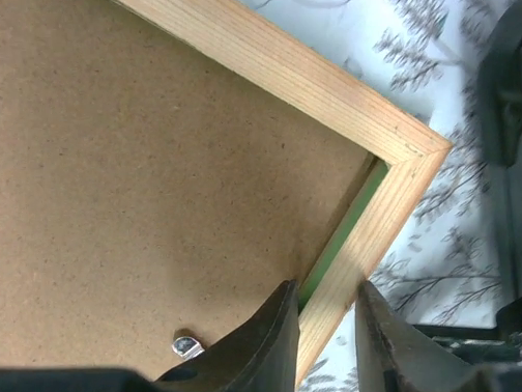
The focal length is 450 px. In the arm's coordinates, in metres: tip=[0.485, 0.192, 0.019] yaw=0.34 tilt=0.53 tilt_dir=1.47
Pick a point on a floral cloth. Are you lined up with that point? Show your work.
Floral cloth: pixel (399, 29)
Where the gripper would land: (326, 289)
Offset right in the image ≈ 0.028 m
Offset up in the image ≈ 0.079 m
Image right, in the arm's axes = (cos(yaw), sin(yaw)) = (cos(0.34), sin(0.34)) = (0.943, 0.333)
Image up, in the arm's axes = (-sin(yaw), cos(yaw)) = (-0.333, 0.943)
Move = offset right × image right + offset up × image up = 0.028 × (0.943, 0.333) + 0.079 × (-0.333, 0.943) = (0.000, 0.084) m
New position = tip + move = (0.485, 0.192) + (0.000, 0.084) = (0.485, 0.276) m
Distance to move = √(0.000² + 0.084²) = 0.084 m
Lined up (within 0.02 m)? 0.084 ≥ 0.02, so no
